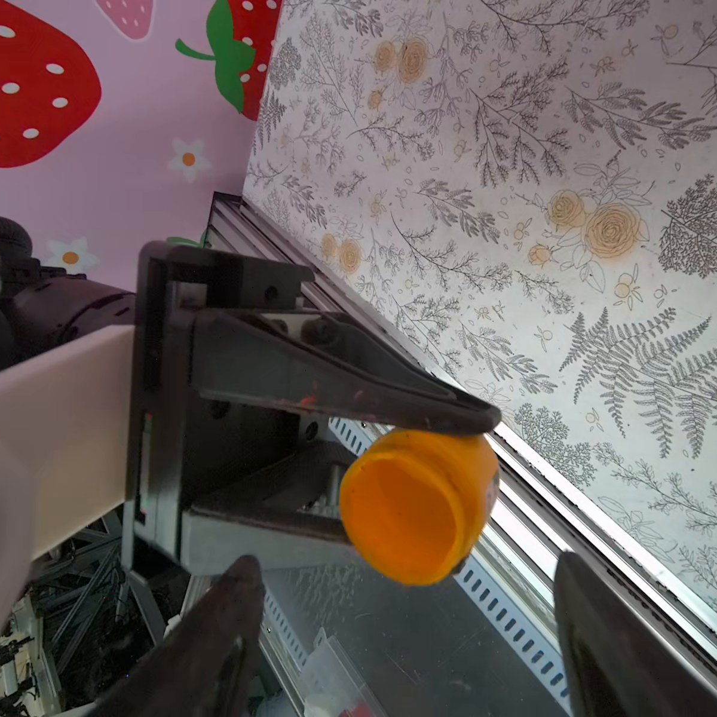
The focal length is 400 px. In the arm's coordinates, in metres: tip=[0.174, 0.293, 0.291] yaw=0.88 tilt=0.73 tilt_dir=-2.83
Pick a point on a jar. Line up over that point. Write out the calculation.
Jar: at (416, 506)
Where the gripper would land: (407, 580)
Gap right in the image ~ 0.003 m
Gap up in the image ~ 0.018 m
Image right, in the arm's axes = (cos(yaw), sin(yaw)) = (cos(0.88), sin(0.88)) = (0.637, 0.771)
Image up, in the arm's axes = (-sin(yaw), cos(yaw)) = (-0.771, 0.637)
Move = gap right * image right + gap up * image up = 0.003 * (0.637, 0.771) + 0.018 * (-0.771, 0.637) = (-0.012, 0.014) m
New position = tip + move = (0.174, 0.293) + (-0.012, 0.014) = (0.162, 0.307) m
Distance to move = sqrt((-0.012)**2 + 0.014**2) = 0.018 m
Lined up before the move (within 0.02 m)? 0.018 < 0.02, so yes
